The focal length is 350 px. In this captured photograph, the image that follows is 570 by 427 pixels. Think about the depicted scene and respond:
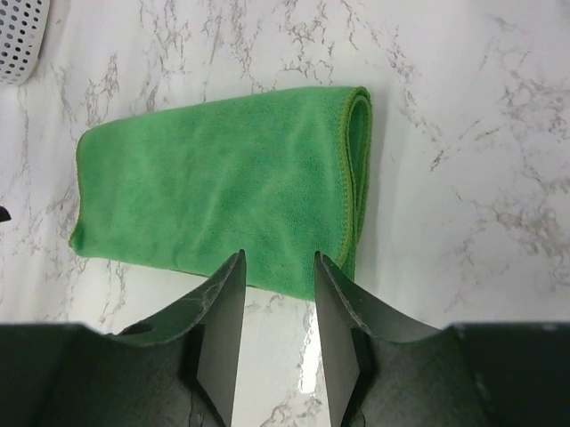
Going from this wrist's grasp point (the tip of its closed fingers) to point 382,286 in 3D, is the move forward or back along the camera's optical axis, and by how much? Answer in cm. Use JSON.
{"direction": "forward", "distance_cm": 7.1}

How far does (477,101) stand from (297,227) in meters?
0.131

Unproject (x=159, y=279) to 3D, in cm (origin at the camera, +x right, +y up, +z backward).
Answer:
(-11.5, -6.1, -32.2)

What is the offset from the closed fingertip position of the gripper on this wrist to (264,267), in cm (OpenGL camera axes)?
(-1.1, -1.6, -9.2)

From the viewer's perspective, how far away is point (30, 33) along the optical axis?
44.8cm

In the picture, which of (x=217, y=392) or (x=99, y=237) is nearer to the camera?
(x=217, y=392)

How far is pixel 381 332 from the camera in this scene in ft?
0.233

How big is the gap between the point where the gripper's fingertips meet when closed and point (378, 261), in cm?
9.7

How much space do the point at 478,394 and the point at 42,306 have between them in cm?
51.4

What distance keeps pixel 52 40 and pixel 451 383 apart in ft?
1.952

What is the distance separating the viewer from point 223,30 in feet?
1.002

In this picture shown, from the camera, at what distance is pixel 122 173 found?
335 mm

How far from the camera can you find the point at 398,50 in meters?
0.226

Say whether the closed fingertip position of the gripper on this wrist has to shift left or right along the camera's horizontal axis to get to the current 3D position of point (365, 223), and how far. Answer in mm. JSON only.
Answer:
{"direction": "right", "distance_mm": 56}

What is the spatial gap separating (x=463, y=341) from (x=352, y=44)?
250mm

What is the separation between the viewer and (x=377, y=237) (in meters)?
0.224

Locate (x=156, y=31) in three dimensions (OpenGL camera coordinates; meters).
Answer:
(-0.130, 0.188, -0.353)

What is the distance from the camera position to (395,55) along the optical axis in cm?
22.6

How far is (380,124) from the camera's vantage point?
22.8 cm

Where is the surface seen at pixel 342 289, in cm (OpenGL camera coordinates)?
(1.8, -2.2, -10.3)

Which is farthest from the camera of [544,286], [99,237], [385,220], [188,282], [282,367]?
[99,237]

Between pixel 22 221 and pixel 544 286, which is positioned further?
pixel 22 221

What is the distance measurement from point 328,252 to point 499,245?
0.096m

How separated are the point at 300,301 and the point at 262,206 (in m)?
0.072

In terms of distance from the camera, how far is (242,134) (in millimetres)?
262

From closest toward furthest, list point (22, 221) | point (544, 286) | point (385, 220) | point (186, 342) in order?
point (186, 342)
point (544, 286)
point (385, 220)
point (22, 221)
